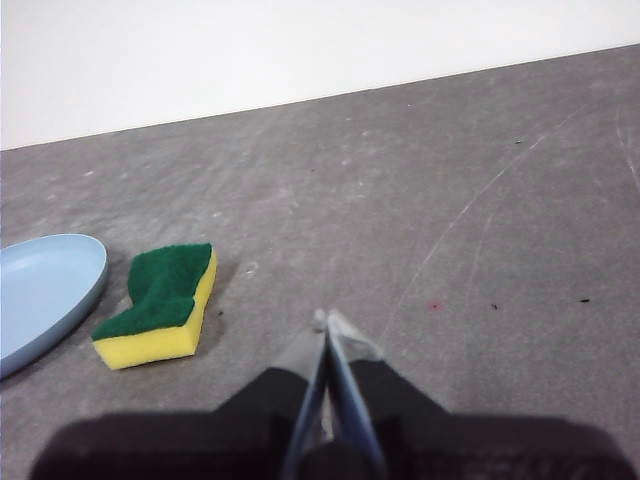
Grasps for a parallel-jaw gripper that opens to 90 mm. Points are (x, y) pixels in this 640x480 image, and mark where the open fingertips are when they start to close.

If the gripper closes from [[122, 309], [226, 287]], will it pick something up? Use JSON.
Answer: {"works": true}

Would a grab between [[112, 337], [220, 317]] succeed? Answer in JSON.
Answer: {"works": true}

